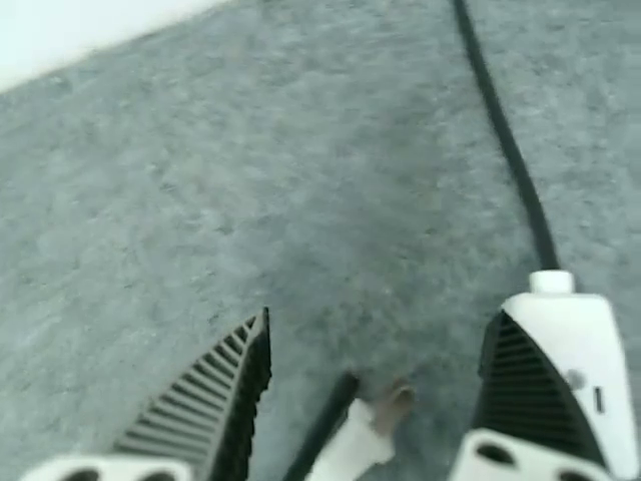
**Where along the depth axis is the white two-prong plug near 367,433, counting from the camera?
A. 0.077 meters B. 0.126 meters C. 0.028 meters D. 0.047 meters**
B

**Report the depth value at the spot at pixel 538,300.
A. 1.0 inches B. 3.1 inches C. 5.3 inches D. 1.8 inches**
C

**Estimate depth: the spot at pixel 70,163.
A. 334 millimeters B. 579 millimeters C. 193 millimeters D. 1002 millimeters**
C

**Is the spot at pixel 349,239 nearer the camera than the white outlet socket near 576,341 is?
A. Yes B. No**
B

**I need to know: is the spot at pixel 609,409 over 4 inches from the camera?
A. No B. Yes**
B

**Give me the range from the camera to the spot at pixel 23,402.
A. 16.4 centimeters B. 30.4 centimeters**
A

